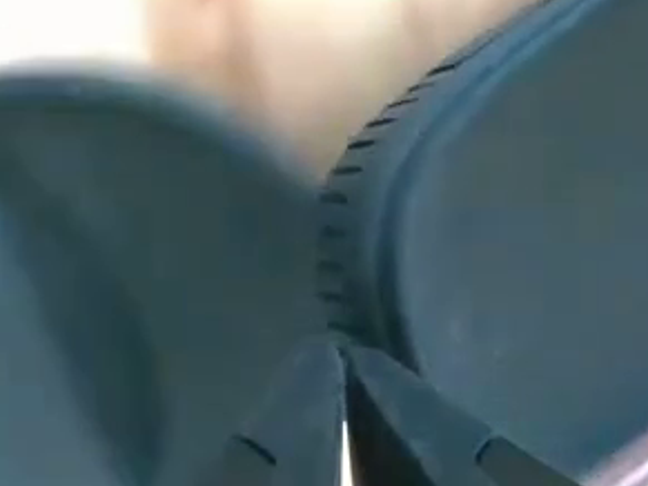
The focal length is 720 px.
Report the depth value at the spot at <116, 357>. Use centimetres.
15.0 cm.
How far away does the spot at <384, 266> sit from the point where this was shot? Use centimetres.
13.9 cm.
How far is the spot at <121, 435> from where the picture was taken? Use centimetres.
15.3 cm.
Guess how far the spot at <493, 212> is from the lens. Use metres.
0.148 m.
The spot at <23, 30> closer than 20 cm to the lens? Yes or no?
Yes.
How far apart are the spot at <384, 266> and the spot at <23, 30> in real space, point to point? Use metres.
0.085 m.
